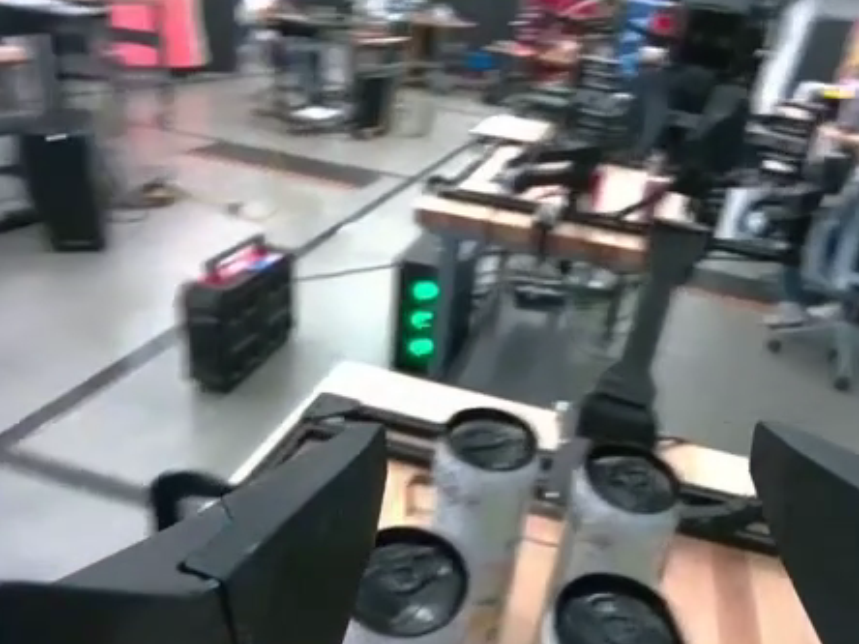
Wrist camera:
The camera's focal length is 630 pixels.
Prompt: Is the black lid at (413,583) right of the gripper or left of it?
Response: left

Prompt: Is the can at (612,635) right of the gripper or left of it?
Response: right

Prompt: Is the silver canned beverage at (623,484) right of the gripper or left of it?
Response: right

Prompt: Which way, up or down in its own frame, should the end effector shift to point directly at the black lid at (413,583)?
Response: down

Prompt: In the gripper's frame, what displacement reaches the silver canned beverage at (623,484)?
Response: right 44 mm, down 124 mm, forward 184 mm

